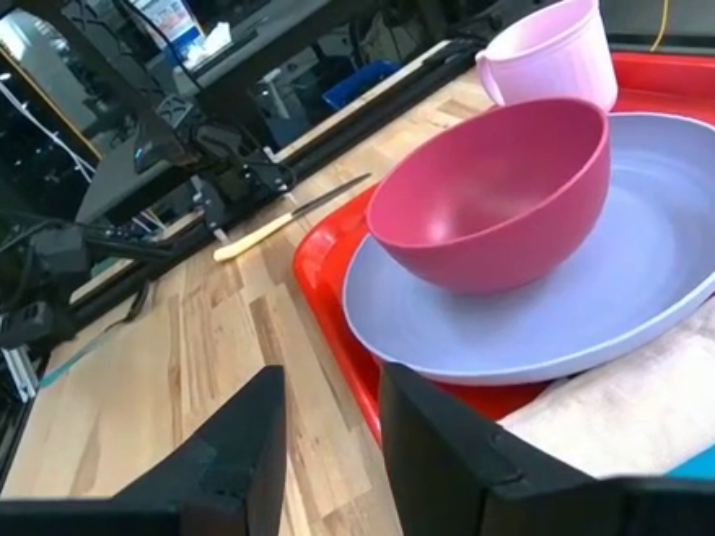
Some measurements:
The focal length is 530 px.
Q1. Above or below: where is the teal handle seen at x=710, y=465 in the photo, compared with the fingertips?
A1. below

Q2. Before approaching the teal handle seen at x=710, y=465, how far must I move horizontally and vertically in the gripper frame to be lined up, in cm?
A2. 16.5 right / 8.4 down

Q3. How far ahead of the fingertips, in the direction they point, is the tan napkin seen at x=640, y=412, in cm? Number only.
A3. 11.3

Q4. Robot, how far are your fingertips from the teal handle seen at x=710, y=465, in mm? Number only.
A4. 202

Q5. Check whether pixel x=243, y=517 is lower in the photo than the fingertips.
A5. yes

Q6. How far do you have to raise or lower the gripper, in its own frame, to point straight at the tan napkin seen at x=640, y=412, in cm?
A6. 8.1 down

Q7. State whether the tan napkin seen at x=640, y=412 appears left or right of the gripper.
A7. right

